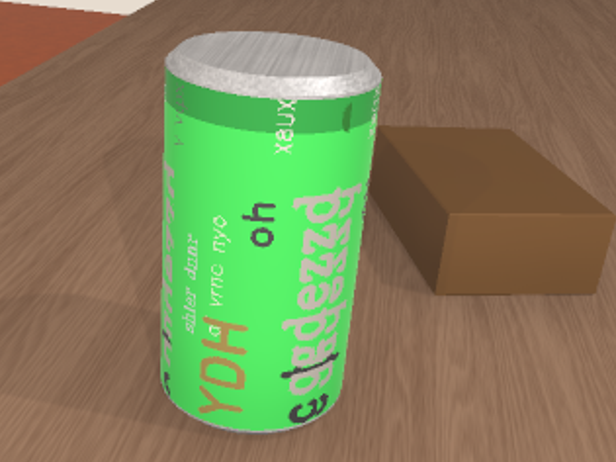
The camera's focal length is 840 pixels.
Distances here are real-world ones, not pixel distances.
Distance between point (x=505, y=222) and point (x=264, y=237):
6.3 inches
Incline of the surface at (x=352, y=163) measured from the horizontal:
90°
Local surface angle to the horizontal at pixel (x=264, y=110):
90°
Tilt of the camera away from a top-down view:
65°
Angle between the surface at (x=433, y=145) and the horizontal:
0°
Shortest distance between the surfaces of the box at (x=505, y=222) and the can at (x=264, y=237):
3.1 inches
